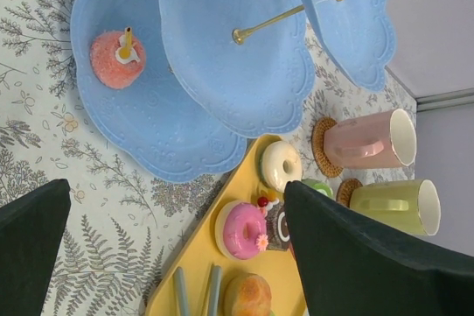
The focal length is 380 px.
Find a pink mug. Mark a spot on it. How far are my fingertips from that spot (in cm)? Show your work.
Where the fingertips would meet: at (177, 187), depth ≈ 14.9 cm
Pink mug: at (370, 142), depth ≈ 51.4 cm
Ahead = object depth - fingertip depth = 51.4 - 14.9 = 36.5 cm
Right of the fingertips ≈ 26.0 cm
Down from the fingertips ≈ -1.5 cm
Straight-line distance = √(ahead² + right² + down²) = √(36.5² + 26.0² + (-1.5)²) = 44.8 cm
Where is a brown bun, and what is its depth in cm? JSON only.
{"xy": [247, 304], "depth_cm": 41.1}
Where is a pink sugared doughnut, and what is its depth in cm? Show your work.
Position in the image: (117, 74)
Edges: (118, 31), (118, 88)
Apparent size = 88 - 31 = 57 px
Physical size ≈ 5.3 cm
Distance from the camera = focal length · physical size / apparent size = 380 · 5.3 / 57 = 35.3 cm
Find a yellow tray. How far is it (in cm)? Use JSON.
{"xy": [275, 264], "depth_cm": 49.7}
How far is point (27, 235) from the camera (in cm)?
10.9
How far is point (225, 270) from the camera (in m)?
0.441
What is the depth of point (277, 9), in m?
0.379
